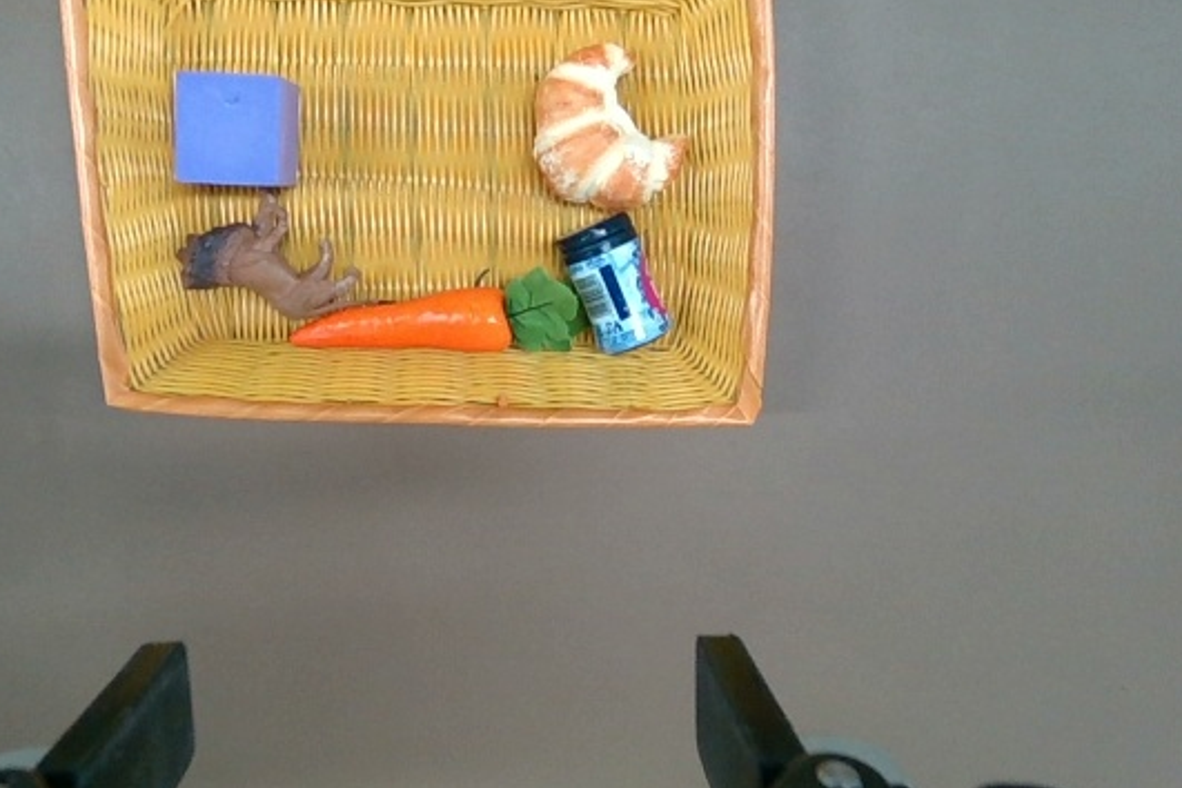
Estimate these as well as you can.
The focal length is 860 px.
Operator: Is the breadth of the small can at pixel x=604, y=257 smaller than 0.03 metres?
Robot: Nope
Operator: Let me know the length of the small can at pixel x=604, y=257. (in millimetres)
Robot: Best guess, 77 millimetres.
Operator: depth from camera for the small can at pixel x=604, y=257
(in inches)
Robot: Close to 20.1 inches.
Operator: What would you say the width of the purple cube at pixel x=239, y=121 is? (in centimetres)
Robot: It measures about 6.6 centimetres.
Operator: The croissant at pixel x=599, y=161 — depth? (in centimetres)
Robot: Around 50.4 centimetres.
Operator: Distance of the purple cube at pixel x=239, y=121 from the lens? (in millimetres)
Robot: Its depth is about 485 millimetres.
